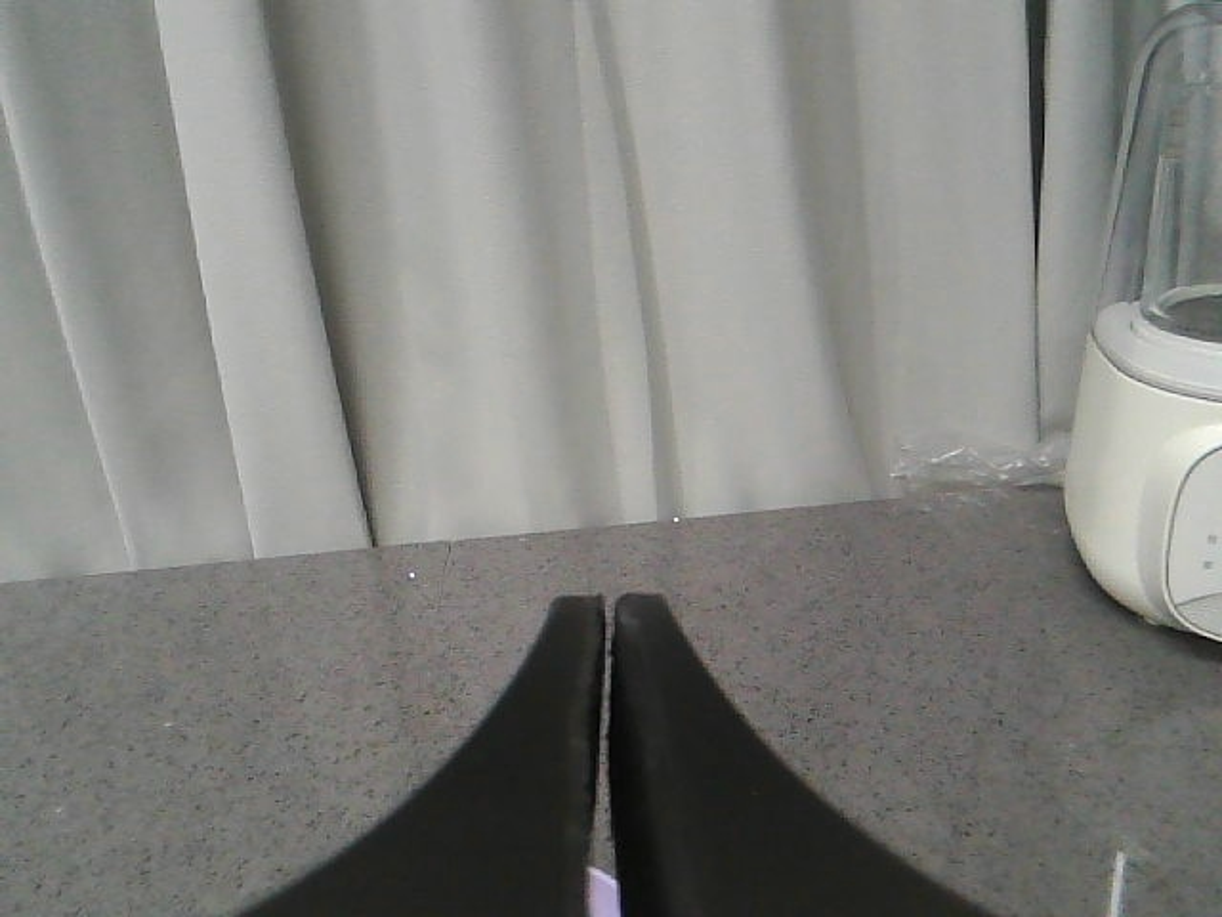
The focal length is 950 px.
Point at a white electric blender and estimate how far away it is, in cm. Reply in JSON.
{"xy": [1142, 476], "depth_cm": 55.7}
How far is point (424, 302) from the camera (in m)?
0.736
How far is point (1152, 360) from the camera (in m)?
0.556
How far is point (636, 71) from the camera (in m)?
0.674
